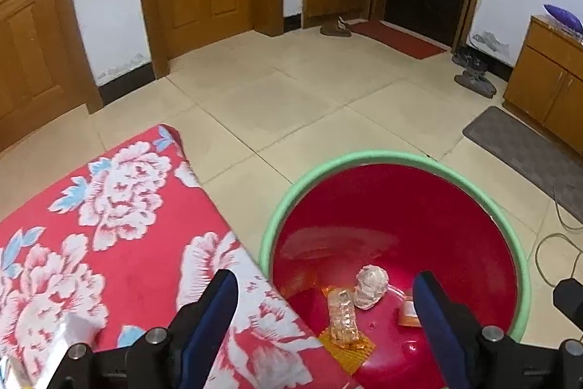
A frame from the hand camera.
[request] Where the green-rimmed red bin at (523,263) is the reference, is the crumpled wad at (372,286) right or left of it in the photo?
[reply] left
[request] Looking at the green-rimmed red bin at (523,263), would the crumpled wad at (372,286) have to come closer to the camera or go farther from it to end up there?
[reply] closer
[request] Is a gripper opening of 2 cm too small to fit around the crumpled wad at (372,286)?
[reply] yes
